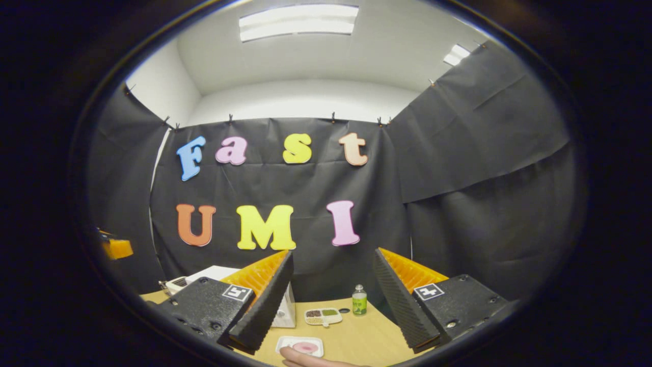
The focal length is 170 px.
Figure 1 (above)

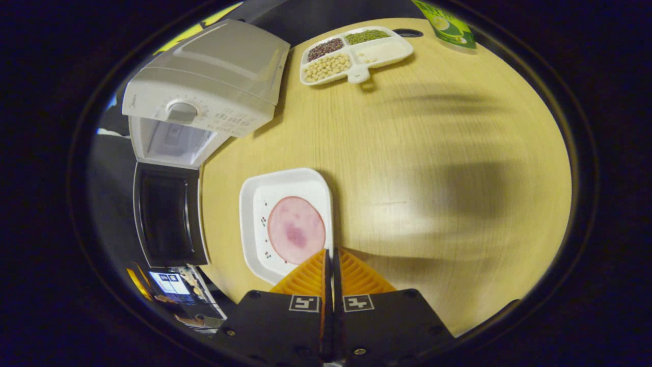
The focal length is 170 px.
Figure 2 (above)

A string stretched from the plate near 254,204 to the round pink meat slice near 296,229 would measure 8.8 cm.
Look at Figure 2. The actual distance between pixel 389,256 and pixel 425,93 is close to 17.2 cm.
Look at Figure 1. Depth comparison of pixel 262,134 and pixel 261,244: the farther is pixel 262,134.
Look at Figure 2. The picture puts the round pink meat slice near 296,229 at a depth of 16.9 cm.
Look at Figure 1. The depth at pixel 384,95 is 176.4 cm.
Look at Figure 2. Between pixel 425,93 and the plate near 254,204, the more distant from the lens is the plate near 254,204.
